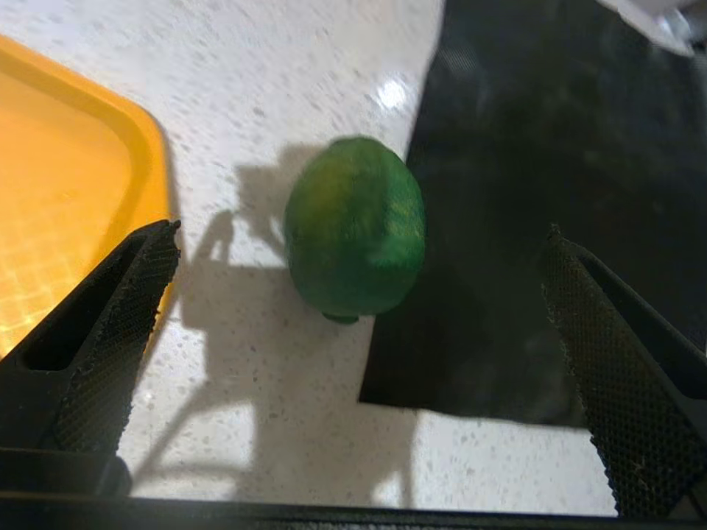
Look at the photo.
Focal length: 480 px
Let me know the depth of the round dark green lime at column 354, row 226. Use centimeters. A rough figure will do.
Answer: 19cm
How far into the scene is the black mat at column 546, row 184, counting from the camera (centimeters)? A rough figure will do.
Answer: 30cm
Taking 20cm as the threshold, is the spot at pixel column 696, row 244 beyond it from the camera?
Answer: Yes
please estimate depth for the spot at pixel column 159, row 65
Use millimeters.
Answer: 222mm
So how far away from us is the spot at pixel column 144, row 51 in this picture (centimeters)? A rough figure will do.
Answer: 22cm
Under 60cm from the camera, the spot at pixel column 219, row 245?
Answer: Yes
